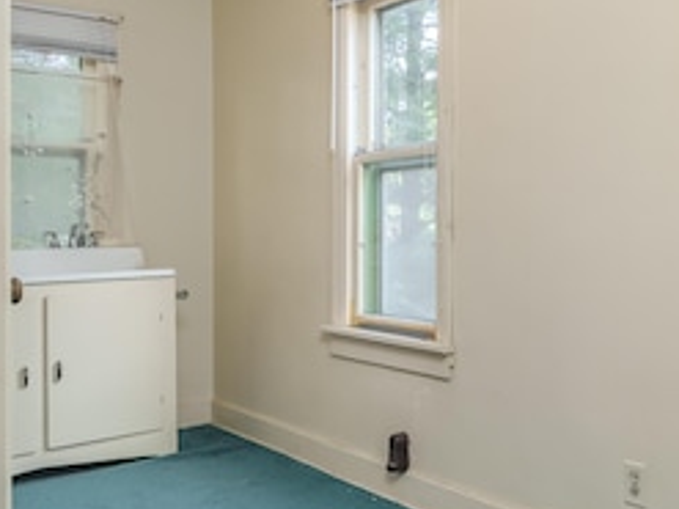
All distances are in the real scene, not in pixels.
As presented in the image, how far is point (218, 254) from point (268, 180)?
676mm

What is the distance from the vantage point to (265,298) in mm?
3977

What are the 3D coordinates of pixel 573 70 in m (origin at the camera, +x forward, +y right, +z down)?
(2.23, 0.70, -0.55)

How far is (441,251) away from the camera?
2776 mm

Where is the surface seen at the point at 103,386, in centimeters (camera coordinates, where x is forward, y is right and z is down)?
(377, -97, 57)

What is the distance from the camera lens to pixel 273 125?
12.7ft

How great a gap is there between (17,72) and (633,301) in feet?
10.4

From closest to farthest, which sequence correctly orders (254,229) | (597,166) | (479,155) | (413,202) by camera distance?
1. (597,166)
2. (479,155)
3. (413,202)
4. (254,229)

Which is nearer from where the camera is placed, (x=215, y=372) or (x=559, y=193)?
(x=559, y=193)

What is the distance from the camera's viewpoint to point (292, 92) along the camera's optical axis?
12.2ft

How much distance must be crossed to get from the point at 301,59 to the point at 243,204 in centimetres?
88

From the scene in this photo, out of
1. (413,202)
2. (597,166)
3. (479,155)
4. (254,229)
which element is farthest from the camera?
(254,229)

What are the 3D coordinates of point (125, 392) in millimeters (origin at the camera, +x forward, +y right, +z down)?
(3813, -889, 601)

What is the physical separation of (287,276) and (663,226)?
2.12m

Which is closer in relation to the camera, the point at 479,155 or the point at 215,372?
the point at 479,155

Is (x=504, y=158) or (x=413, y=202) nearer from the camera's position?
(x=504, y=158)

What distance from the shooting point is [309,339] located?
3.62 meters

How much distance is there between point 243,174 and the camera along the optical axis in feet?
13.6

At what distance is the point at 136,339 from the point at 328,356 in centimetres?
91

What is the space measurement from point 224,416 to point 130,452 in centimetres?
63

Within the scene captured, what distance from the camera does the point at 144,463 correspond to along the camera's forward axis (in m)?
3.77

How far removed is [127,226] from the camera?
4.30 m

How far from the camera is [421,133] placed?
302 centimetres
